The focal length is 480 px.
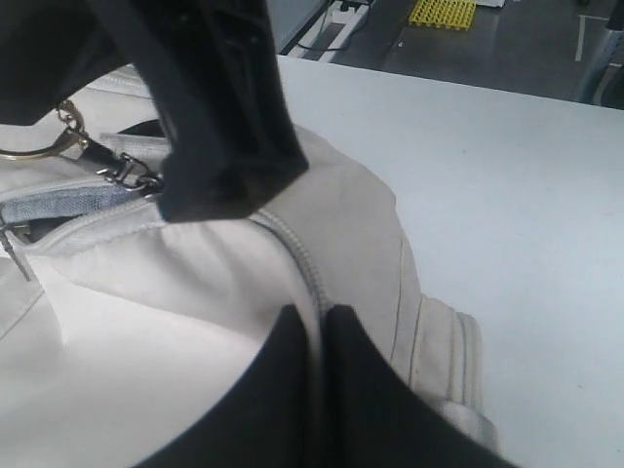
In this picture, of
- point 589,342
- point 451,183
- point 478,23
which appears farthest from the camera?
point 478,23

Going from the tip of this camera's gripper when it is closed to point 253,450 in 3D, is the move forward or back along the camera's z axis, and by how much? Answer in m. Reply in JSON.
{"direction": "back", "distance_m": 0.058}

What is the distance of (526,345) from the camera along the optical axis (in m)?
0.34

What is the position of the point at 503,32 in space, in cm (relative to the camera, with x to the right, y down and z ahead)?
(110.6, -103.1, 277.4)

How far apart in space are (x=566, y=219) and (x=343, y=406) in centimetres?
41.7

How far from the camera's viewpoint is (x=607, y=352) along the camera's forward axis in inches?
13.17

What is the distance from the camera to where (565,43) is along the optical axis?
8.582ft

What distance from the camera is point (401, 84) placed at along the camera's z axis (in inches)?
24.76

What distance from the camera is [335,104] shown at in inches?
23.80

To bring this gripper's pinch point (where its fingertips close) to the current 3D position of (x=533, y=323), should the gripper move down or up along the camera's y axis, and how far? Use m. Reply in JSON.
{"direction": "down", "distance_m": 0.050}

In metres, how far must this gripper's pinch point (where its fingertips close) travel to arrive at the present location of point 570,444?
0.26

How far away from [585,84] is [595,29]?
76.18 inches

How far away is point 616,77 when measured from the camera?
1046 mm

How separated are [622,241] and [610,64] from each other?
983 mm

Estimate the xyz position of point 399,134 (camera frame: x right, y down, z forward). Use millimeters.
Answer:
(101, -89, 547)

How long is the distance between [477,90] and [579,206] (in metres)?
0.22

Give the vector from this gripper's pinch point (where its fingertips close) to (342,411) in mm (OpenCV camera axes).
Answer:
(3, -1, -44)

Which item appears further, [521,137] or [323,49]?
[323,49]

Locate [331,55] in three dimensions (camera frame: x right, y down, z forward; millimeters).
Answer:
(130, -948, 2896)

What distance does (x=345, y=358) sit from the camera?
0.09 meters

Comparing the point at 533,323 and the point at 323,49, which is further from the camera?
the point at 323,49

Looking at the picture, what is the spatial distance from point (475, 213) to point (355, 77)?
0.29m

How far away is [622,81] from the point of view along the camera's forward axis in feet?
3.29

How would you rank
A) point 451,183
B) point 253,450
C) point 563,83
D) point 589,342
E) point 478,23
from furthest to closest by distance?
1. point 478,23
2. point 563,83
3. point 451,183
4. point 589,342
5. point 253,450

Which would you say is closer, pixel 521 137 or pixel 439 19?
pixel 521 137

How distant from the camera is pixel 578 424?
0.994 feet

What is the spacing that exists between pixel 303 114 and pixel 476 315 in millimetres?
331
